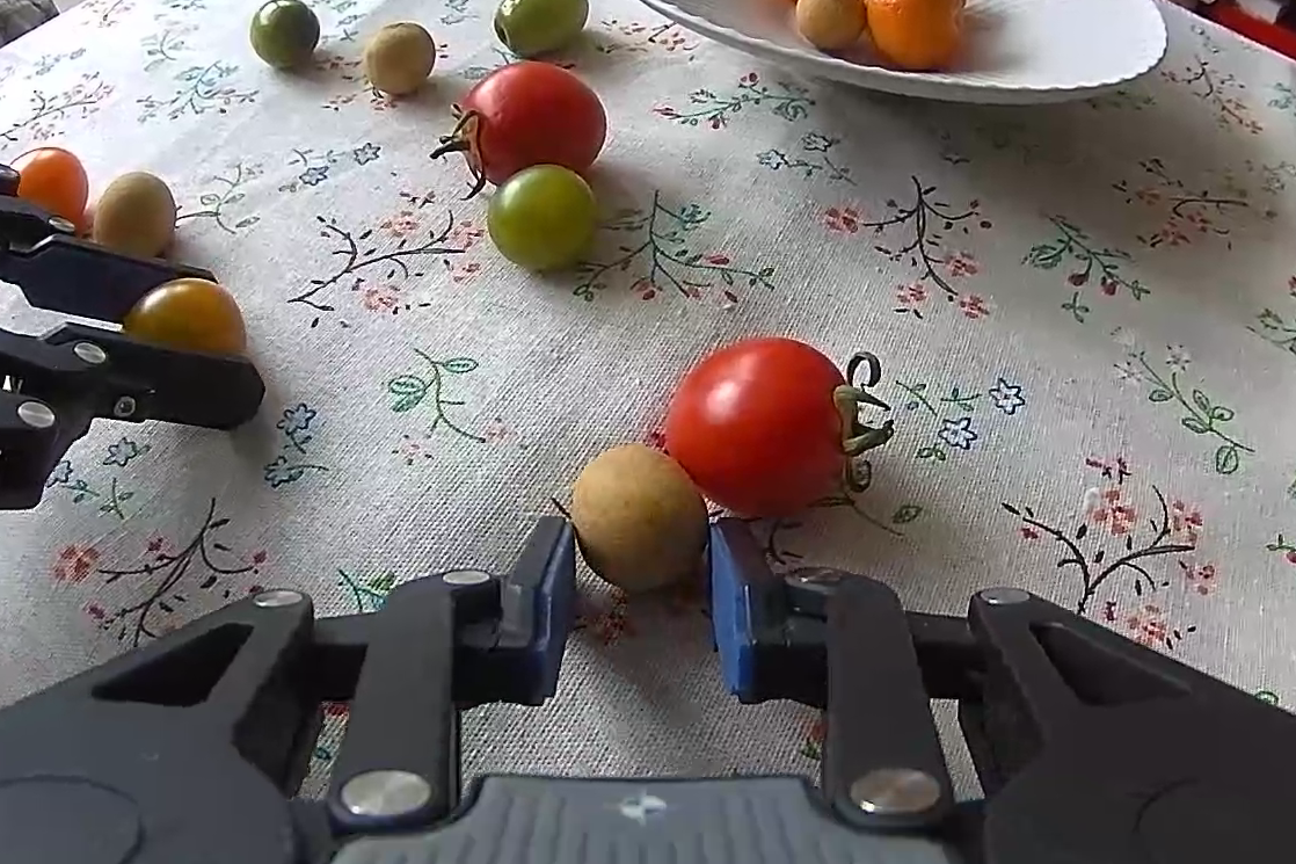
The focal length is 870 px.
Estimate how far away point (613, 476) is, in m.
0.140
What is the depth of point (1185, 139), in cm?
28.2
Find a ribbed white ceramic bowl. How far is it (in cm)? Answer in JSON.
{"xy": [1061, 26], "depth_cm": 27.8}
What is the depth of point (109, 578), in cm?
15.5
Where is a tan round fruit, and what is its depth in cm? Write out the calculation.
Location: (635, 507)
Opposite edges: (617, 447), (662, 586)
Apparent size = sqrt((662 - 617)^2 + (586 - 447)^2) = 146 px
Physical size ≈ 2.5 cm
Distance from the camera = focal length * physical size / apparent size = 870 * 2.5 / 146 = 14.9 cm
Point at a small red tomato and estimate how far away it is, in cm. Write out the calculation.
Location: (764, 429)
Opposite edges: (698, 363), (839, 490)
Apparent size = sqrt((839 - 698)^2 + (490 - 363)^2) = 190 px
Physical size ≈ 3.8 cm
Distance from the camera = focal length * physical size / apparent size = 870 * 3.8 / 190 = 17.4 cm
